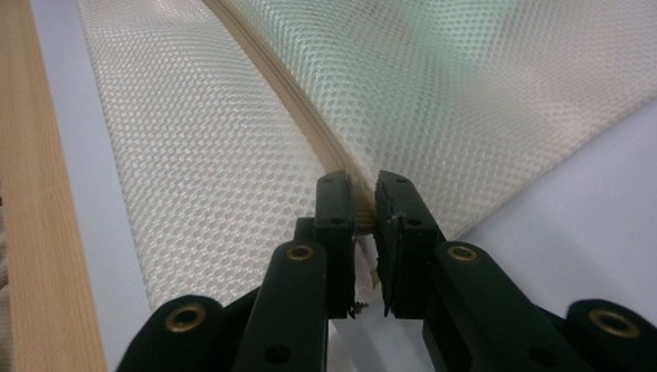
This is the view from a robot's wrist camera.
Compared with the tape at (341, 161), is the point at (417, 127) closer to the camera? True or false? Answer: false
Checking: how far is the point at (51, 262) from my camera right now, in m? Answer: 0.180 meters
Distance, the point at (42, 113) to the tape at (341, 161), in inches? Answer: 9.1 inches
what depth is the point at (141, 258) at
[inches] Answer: 5.8 inches
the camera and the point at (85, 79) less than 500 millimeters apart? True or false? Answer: true
